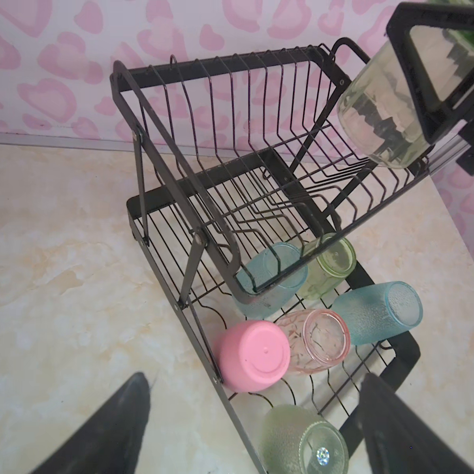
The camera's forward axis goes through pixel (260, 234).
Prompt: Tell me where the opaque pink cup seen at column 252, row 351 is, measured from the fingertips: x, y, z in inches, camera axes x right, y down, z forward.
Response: (0.0, 2.4, 7.0)

